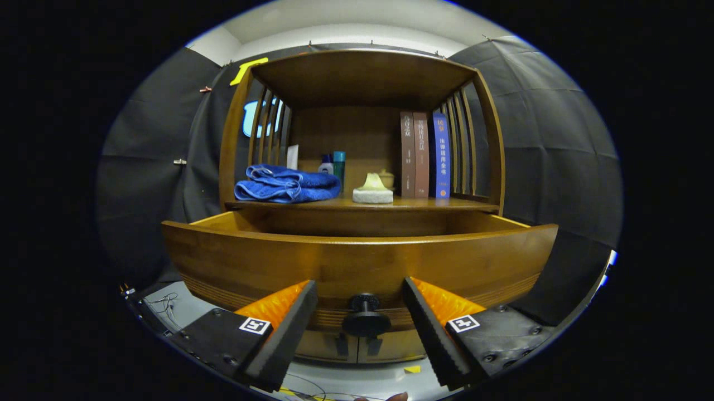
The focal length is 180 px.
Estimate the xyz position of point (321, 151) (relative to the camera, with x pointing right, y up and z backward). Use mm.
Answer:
(-139, 225, -595)

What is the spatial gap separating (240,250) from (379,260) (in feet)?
0.392

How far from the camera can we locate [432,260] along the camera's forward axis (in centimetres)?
13.6

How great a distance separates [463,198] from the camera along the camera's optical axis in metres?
0.420

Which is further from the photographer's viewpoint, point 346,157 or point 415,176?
point 346,157

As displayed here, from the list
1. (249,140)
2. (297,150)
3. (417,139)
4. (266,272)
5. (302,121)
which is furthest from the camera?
(249,140)

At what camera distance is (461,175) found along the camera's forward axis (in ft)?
1.379

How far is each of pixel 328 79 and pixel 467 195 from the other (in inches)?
19.93

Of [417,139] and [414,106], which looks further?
[414,106]

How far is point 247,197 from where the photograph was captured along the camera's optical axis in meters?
0.306

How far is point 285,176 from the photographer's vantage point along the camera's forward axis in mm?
321

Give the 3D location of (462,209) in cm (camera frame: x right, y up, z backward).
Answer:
(17.3, -0.4, -28.2)

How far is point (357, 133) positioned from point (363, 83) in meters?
0.220

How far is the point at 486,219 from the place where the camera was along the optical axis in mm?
280

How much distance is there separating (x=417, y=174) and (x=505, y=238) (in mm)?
343

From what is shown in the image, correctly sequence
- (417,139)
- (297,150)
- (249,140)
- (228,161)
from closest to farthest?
(228,161), (417,139), (297,150), (249,140)

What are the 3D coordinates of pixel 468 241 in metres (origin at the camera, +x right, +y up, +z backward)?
(0.092, -0.033, -0.135)

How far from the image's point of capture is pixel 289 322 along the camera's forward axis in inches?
2.90

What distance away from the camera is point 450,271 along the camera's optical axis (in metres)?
0.138

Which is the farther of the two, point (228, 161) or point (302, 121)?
point (302, 121)

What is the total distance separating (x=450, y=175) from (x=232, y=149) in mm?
550

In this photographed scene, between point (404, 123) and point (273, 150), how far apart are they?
386 mm

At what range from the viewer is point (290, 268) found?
5.25 inches
